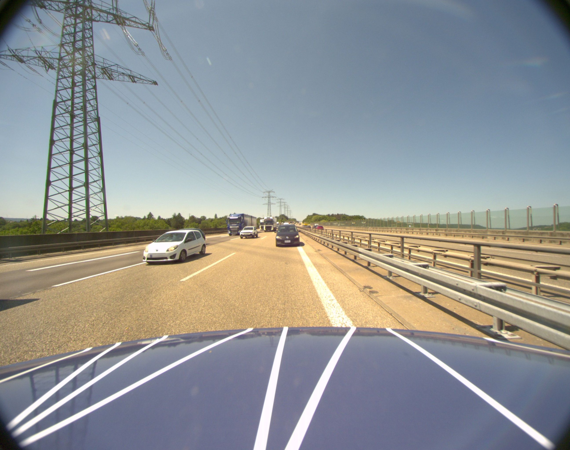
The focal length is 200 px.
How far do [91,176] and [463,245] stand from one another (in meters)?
58.4

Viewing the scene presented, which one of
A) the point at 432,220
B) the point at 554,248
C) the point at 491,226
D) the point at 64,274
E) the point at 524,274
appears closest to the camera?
the point at 524,274

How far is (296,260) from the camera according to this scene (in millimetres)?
9441

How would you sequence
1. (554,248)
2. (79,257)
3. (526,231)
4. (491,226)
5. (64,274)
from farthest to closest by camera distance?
1. (491,226)
2. (526,231)
3. (554,248)
4. (79,257)
5. (64,274)

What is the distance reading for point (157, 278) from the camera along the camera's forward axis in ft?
22.6

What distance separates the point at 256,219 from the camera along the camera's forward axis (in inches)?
2028

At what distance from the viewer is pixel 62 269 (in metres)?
8.93

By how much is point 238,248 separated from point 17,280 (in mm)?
10295

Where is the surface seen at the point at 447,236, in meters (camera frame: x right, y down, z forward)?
(24.04, 1.32, 29.85)

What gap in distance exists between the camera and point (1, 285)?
22.0 feet

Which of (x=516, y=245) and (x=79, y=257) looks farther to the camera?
(x=516, y=245)

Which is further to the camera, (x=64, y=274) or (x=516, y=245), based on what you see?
(x=516, y=245)

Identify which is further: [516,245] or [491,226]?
[491,226]

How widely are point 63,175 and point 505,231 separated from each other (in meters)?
67.3

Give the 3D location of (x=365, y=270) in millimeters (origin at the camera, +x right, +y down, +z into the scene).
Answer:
(2657, 1453, 6708)

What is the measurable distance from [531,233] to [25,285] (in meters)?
35.1

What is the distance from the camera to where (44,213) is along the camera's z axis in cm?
3559

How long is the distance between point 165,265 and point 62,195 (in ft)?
161

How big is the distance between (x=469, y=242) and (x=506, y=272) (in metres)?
22.1

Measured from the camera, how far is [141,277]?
7.14m

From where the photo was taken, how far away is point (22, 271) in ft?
29.1

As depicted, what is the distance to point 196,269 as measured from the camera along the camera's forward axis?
8.11 meters

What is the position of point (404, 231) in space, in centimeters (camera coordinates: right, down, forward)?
(2322, 81, 3940)
